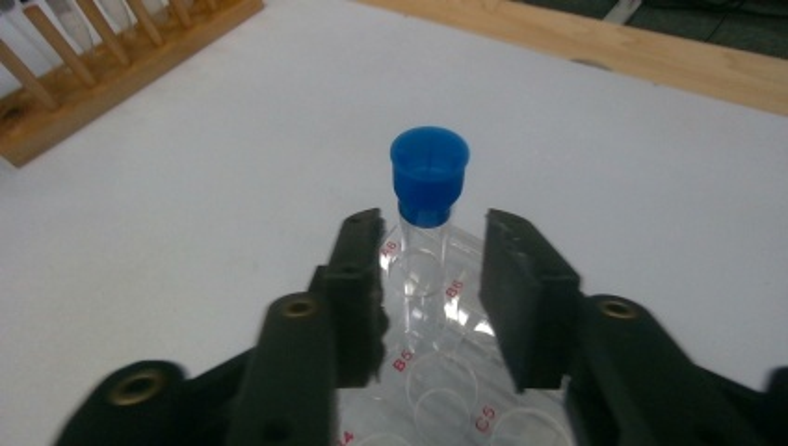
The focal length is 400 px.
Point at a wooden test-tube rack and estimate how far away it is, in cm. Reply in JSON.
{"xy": [62, 99], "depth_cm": 29.3}
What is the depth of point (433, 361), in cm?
16.7
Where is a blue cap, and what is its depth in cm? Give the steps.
Position in the image: (430, 155)
Endpoints: (430, 127), (430, 227)
Apparent size = 227 - 127 = 100 px
True size: about 1.9 cm
Distance from the camera = focal length * true size / apparent size = 400 * 1.9 / 100 = 7.6 cm
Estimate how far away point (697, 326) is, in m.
0.172
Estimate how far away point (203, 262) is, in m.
0.216
